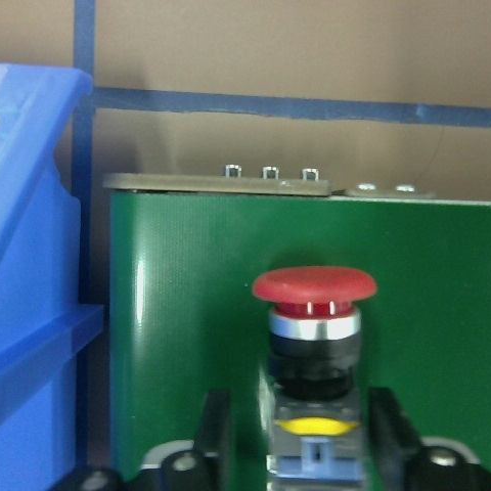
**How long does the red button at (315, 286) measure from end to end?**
40 millimeters.

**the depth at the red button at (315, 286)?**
147 millimeters.

